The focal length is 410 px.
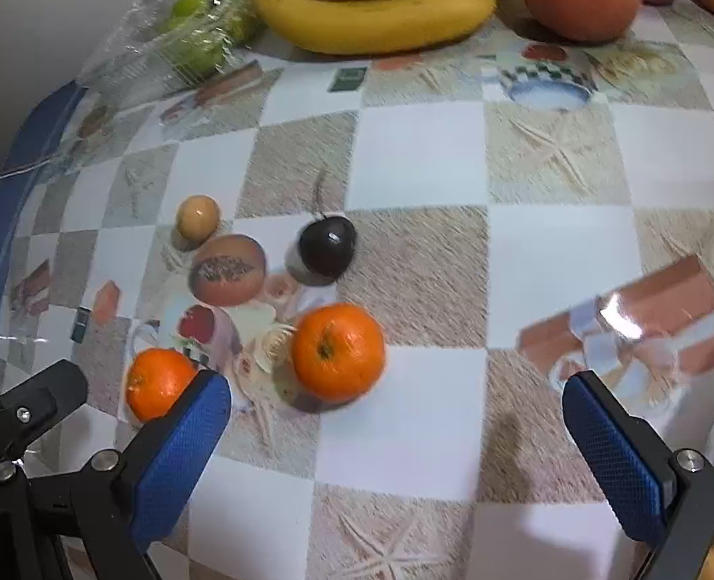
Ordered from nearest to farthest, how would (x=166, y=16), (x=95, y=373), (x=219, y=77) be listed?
(x=95, y=373) < (x=219, y=77) < (x=166, y=16)

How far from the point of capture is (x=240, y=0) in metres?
0.23

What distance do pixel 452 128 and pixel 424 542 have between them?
0.616 feet

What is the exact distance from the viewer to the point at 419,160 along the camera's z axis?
0.19 metres

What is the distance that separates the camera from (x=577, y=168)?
0.16 meters

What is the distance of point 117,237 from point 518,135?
261 millimetres

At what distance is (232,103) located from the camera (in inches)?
9.85

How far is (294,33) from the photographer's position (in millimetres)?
223

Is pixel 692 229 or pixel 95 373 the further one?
pixel 95 373

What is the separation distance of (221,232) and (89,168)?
197 mm

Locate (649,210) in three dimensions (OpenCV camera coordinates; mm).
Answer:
(128, -33, 142)

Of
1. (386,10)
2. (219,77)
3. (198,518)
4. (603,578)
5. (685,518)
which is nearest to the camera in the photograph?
(685,518)

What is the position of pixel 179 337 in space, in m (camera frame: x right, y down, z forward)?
(-0.097, 0.027, 0.206)

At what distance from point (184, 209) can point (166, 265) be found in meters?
0.04

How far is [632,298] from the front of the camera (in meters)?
0.14

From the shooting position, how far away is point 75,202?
285mm

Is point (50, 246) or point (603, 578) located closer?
point (603, 578)

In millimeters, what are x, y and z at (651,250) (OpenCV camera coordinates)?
(123, -15, 138)

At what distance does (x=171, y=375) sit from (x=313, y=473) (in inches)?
2.98

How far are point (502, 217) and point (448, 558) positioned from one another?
144mm

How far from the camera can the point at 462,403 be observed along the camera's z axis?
0.492ft

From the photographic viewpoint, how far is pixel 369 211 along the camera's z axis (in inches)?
7.37
